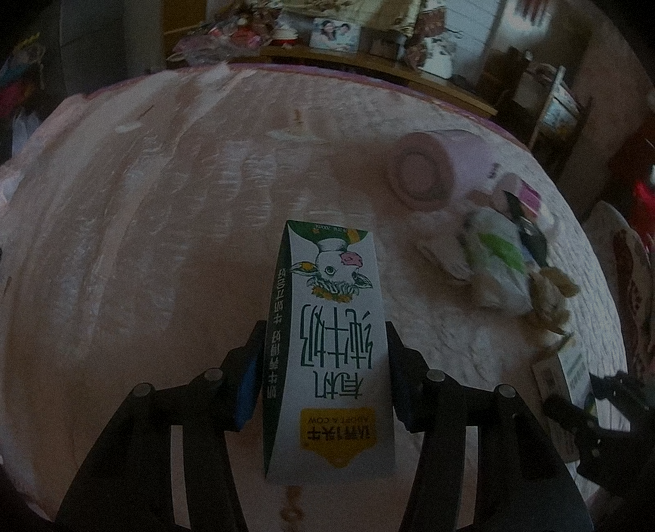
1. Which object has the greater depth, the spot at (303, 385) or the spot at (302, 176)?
The spot at (302, 176) is deeper.
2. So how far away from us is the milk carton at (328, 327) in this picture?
The milk carton at (328, 327) sits about 9.3 centimeters away.
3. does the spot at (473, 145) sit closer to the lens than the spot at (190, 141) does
yes
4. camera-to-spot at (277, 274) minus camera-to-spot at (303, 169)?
I'd say -10.7 centimeters.
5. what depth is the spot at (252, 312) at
Roughly 13.8 centimeters.
